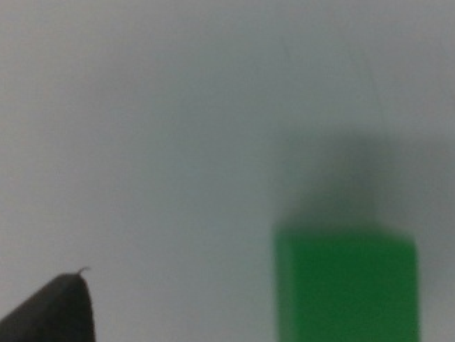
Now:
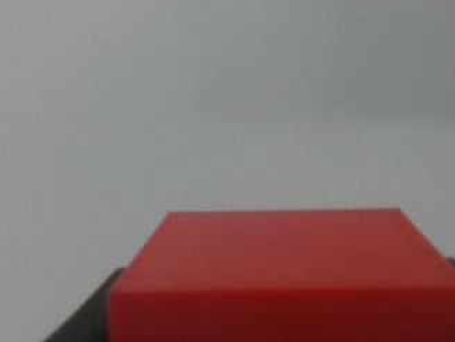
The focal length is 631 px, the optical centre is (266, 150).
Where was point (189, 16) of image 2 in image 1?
out of view
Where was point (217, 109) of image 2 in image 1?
out of view
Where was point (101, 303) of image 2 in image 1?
on the gripper
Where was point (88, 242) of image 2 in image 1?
out of view
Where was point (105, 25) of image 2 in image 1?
out of view
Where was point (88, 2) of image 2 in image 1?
out of view
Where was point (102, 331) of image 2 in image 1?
on the gripper
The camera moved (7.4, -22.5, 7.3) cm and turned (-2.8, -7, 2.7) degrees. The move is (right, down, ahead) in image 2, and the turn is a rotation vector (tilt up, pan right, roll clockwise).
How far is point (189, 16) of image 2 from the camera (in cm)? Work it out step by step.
Match in image 1: out of view, so can't triangulate
Depth: about 20.6 cm
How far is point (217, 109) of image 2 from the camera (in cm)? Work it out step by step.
Match in image 1: out of view, so can't triangulate
Depth: about 20.9 cm
